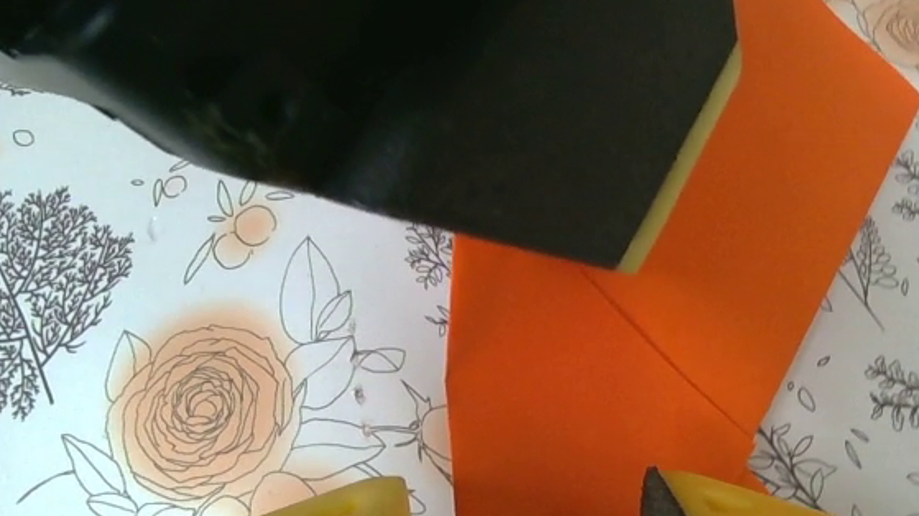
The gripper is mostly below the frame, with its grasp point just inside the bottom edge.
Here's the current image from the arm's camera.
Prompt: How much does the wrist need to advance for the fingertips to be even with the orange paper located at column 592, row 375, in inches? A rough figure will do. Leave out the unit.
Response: 2

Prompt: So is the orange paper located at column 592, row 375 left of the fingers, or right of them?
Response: right

